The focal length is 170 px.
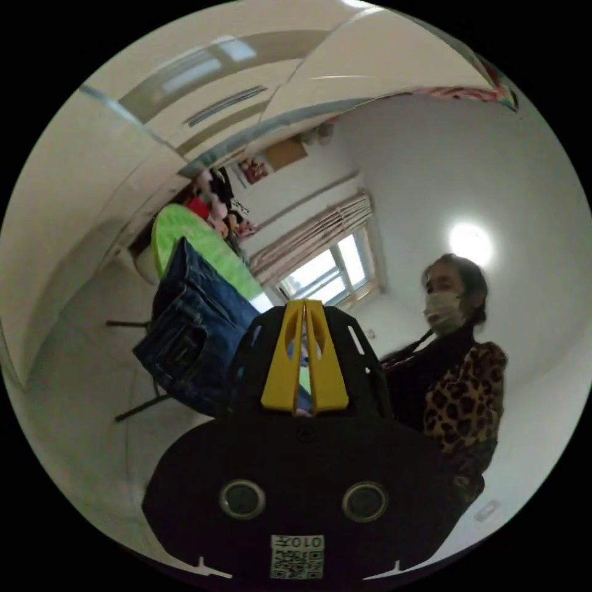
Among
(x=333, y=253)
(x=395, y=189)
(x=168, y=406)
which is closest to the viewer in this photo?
(x=168, y=406)

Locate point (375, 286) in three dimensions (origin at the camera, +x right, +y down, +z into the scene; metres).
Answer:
(1.889, -0.384, 3.983)

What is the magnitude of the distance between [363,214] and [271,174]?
158.5cm

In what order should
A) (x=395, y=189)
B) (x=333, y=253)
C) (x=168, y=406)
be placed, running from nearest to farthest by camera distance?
(x=168, y=406)
(x=395, y=189)
(x=333, y=253)

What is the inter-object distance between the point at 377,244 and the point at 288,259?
180.3 centimetres

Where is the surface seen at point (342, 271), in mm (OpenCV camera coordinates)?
(943, -656, 3550)

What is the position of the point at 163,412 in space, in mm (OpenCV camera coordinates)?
(-901, 742, 814)

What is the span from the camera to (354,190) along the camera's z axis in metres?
2.412

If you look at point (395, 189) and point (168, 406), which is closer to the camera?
point (168, 406)

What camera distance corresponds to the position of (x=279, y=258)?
8.348ft

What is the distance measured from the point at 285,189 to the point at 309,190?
0.365 m

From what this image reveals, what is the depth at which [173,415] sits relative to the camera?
875 mm

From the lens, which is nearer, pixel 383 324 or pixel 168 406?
pixel 168 406

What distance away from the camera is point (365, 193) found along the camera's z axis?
2.398 m

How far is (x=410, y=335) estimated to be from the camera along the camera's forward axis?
317.4 cm

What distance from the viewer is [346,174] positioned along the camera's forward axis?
89.40 inches

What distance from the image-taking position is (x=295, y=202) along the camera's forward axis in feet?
7.672

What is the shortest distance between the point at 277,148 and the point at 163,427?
3.073 m

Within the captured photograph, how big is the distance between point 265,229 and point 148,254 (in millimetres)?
1614

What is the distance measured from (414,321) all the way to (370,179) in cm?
294.8

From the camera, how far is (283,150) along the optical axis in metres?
1.801

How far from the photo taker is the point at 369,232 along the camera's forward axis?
2.941 m

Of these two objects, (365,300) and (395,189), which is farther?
(365,300)
